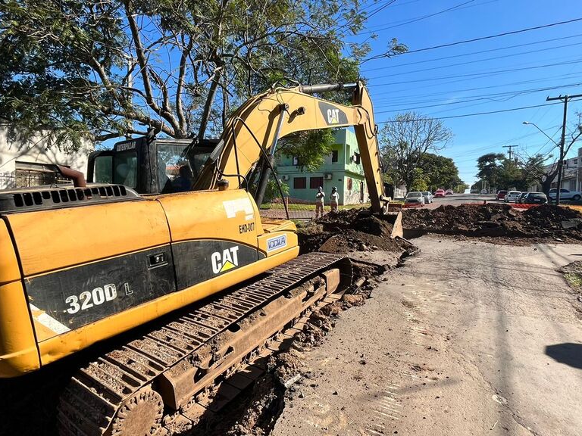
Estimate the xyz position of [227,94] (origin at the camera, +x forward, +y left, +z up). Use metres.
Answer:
(11.97, 2.10, 4.13)

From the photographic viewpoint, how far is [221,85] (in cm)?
1115

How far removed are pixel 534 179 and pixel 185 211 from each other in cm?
6940

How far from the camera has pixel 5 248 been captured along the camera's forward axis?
1907 millimetres

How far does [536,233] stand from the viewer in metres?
11.3

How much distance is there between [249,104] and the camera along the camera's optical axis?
15.1 ft

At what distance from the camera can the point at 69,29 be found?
773 cm

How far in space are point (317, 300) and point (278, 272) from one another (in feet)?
2.99

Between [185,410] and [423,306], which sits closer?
[185,410]

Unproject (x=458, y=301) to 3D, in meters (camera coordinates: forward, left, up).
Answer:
(5.29, -2.49, -1.24)

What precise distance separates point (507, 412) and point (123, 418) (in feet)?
8.82

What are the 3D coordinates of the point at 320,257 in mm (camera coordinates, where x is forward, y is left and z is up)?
(5658, -476, -629)

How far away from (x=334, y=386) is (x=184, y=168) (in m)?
2.77

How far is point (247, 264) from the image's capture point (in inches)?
143

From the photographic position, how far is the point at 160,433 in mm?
2609

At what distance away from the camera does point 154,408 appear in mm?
2356

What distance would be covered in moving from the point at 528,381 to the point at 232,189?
128 inches

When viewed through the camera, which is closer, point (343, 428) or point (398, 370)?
point (343, 428)

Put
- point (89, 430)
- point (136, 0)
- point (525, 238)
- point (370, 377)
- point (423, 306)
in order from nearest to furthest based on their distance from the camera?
point (89, 430), point (370, 377), point (423, 306), point (136, 0), point (525, 238)

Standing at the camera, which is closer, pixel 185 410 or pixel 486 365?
pixel 185 410

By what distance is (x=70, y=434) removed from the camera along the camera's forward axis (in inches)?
86.1

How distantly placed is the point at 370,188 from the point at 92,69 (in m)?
8.08

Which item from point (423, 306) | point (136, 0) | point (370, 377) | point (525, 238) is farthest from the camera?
point (525, 238)
